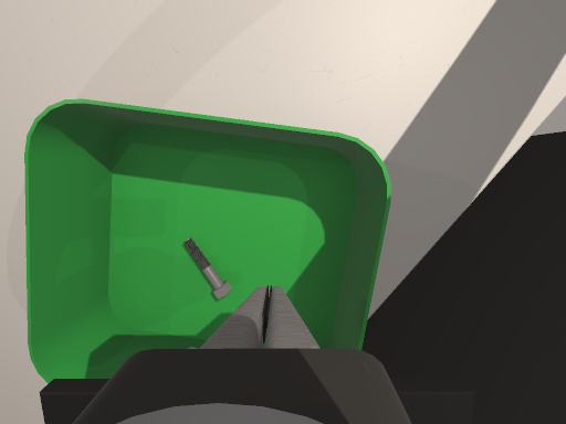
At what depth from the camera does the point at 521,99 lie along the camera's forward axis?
23.9 centimetres

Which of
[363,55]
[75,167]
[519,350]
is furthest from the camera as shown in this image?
[519,350]

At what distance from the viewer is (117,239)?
0.895 feet

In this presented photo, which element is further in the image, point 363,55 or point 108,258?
point 108,258

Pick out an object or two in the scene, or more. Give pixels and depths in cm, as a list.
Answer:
- bin (176, 190): 26.2 cm
- bolt (209, 271): 26.1 cm

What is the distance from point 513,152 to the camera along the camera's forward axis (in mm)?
246

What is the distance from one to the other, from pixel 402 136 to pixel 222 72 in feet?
0.55

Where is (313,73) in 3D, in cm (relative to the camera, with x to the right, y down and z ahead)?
(2.6, -12.0, 24.3)

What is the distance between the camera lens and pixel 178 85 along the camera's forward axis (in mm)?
250

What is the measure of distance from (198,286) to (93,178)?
0.440 ft

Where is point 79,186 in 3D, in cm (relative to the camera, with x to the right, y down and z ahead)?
(-16.3, -2.1, 22.4)

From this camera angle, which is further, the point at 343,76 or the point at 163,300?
the point at 163,300

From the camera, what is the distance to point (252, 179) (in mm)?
257

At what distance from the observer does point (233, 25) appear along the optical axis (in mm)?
240

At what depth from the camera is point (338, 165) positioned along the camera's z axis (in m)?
0.25

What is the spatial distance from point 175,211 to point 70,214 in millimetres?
79

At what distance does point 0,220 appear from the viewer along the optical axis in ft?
0.92

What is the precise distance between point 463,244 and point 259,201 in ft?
2.45
